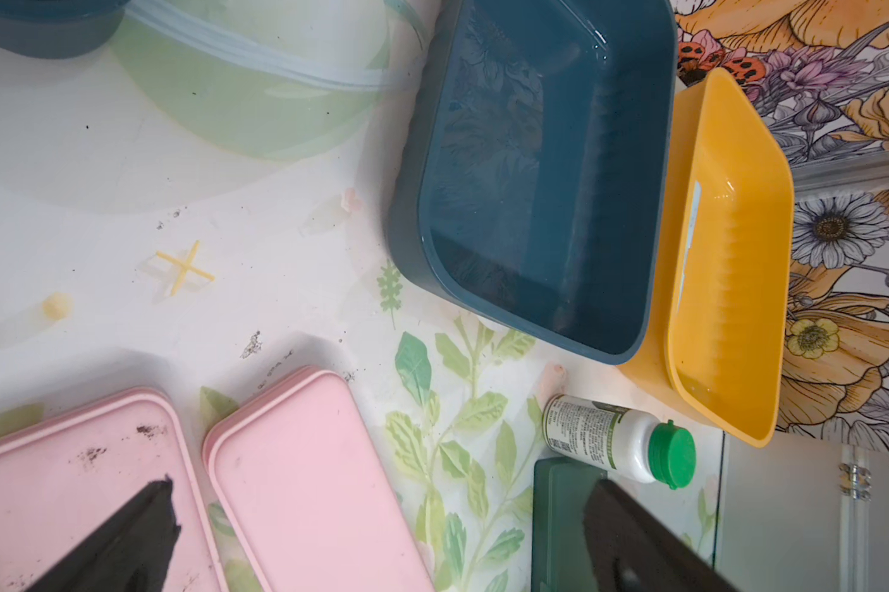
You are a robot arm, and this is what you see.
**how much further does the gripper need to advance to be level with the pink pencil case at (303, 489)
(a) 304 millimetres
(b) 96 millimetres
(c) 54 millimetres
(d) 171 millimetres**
(b) 96 millimetres

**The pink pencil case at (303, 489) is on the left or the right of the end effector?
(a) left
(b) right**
(a) left

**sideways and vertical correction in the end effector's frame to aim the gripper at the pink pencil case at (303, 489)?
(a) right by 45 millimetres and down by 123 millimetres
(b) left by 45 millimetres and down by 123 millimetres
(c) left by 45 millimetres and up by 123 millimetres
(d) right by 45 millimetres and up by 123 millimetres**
(b) left by 45 millimetres and down by 123 millimetres

